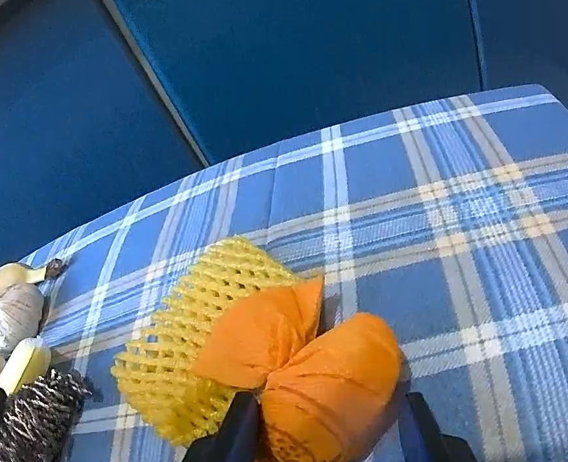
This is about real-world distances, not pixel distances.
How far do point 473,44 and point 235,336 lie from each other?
2.061 ft

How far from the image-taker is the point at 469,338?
0.404ft

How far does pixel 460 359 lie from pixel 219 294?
97 millimetres

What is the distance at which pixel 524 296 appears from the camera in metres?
0.124

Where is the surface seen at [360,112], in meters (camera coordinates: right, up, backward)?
(0.108, 0.178, -0.573)

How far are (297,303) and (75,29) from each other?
449mm

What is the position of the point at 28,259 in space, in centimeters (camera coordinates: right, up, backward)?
(-26.1, -1.7, -35.1)

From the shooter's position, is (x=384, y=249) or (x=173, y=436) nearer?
(x=173, y=436)

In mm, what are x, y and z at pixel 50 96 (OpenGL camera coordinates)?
(-290, 176, -421)

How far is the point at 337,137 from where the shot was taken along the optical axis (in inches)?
9.81

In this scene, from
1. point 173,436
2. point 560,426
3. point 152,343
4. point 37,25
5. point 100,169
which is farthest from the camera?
point 100,169

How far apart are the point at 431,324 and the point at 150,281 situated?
0.155 m

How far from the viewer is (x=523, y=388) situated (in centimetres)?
10.3

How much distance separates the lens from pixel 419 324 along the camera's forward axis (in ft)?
0.444

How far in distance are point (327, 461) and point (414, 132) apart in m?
0.186

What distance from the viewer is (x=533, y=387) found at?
0.101m

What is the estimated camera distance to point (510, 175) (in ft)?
0.557

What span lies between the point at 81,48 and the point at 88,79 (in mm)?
42

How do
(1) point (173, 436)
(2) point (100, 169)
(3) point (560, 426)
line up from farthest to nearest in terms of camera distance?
(2) point (100, 169)
(1) point (173, 436)
(3) point (560, 426)

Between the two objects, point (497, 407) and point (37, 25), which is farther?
point (37, 25)

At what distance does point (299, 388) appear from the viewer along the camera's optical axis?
10.8 centimetres

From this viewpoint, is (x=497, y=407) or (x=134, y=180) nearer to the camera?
(x=497, y=407)

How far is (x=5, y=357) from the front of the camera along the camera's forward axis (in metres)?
0.233
